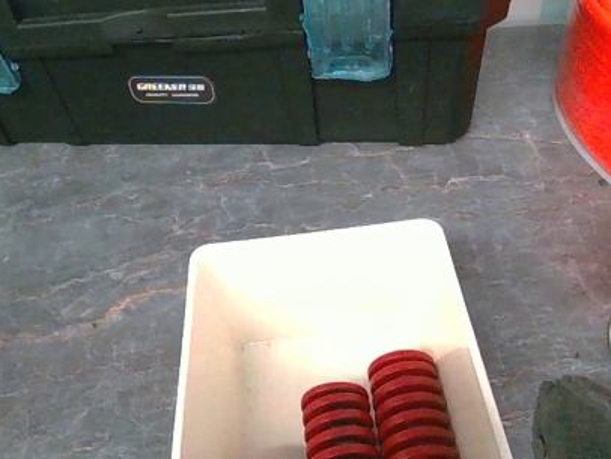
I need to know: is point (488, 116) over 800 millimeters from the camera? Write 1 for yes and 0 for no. 0
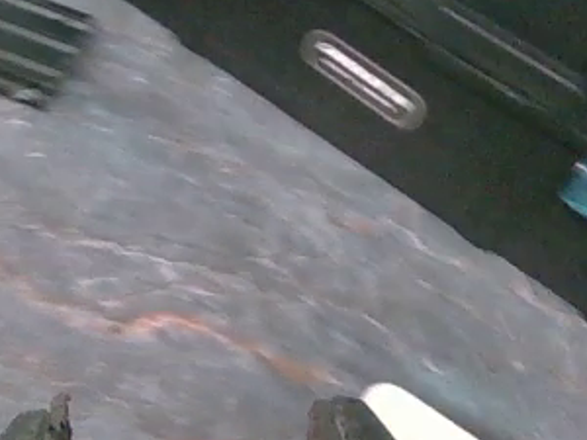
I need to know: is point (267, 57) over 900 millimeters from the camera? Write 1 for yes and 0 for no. 0
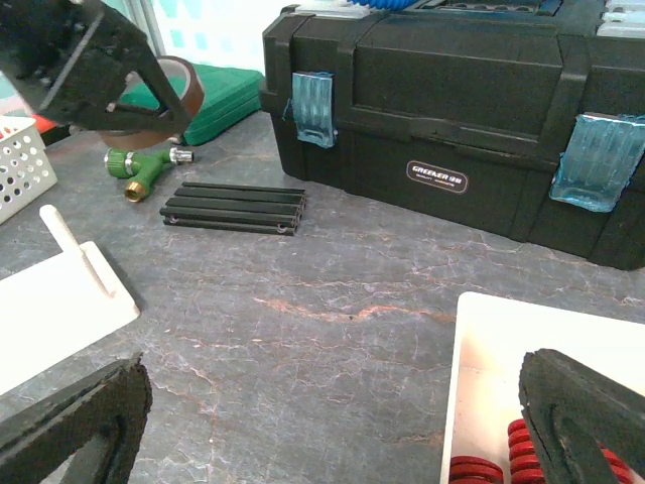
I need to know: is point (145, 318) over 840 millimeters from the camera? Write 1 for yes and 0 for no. 0
